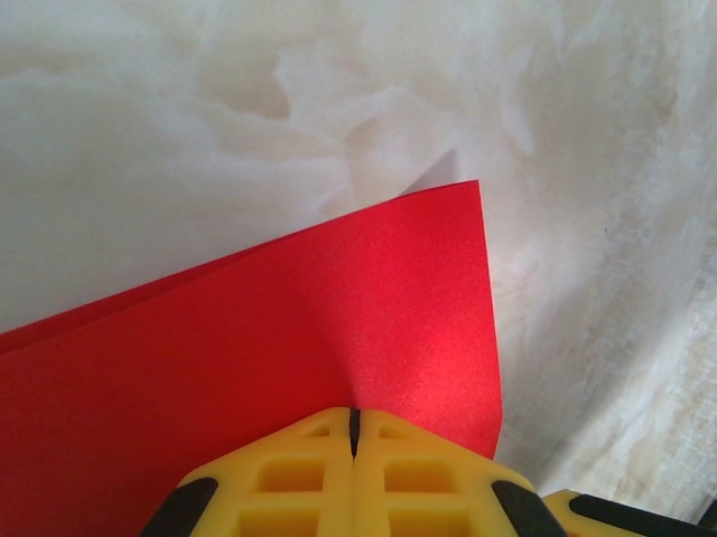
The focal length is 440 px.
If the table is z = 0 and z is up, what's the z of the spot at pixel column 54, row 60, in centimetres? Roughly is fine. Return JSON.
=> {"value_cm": 0}
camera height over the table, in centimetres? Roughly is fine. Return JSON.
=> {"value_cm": 7}
